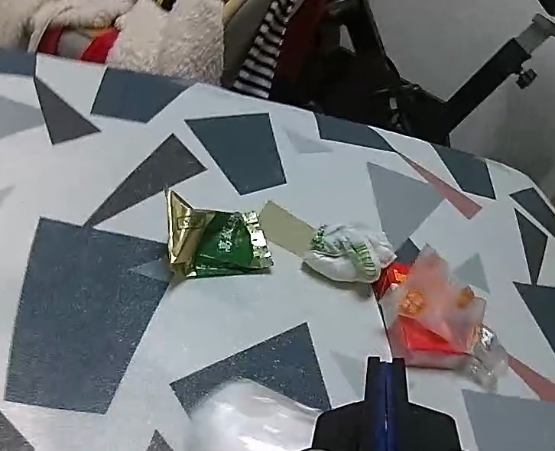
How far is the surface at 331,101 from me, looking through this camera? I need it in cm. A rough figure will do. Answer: 121 centimetres
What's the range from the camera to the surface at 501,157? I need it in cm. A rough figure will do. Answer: 126 centimetres
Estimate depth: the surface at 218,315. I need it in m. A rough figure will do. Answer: 0.32 metres
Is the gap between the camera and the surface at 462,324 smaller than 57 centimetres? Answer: yes
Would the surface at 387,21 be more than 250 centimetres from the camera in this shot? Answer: no
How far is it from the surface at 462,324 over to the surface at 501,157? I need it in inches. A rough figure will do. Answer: 43 inches
